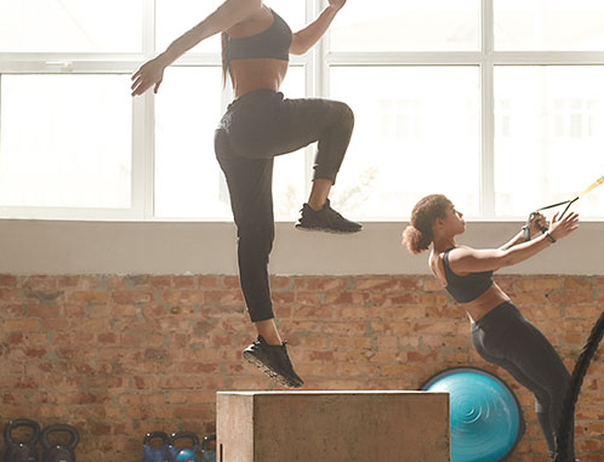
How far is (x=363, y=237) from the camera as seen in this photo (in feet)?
22.0

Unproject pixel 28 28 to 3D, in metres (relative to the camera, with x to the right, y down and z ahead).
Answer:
(-1.76, -1.30, 7.24)

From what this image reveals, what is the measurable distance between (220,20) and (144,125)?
330 centimetres

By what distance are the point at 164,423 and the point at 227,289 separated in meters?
0.88

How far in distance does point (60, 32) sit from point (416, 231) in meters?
3.10

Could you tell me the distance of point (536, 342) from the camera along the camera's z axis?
530 centimetres

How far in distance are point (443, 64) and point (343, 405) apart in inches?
136

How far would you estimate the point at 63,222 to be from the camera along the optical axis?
6784mm

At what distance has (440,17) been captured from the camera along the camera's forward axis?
7.09m

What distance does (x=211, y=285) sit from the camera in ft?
22.1

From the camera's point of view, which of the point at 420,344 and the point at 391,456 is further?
the point at 420,344

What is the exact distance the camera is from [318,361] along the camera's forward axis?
21.8 ft

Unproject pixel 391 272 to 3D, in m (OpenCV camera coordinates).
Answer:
(0.54, 0.25, 6.67)

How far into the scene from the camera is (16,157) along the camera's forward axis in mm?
7145

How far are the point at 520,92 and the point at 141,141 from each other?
7.95ft

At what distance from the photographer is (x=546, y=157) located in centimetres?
700

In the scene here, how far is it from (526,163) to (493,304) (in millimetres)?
1884

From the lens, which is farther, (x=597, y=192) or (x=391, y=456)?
(x=597, y=192)

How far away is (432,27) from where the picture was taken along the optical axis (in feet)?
23.2

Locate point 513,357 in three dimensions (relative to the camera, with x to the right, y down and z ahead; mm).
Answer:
(1021, 609, 5337)
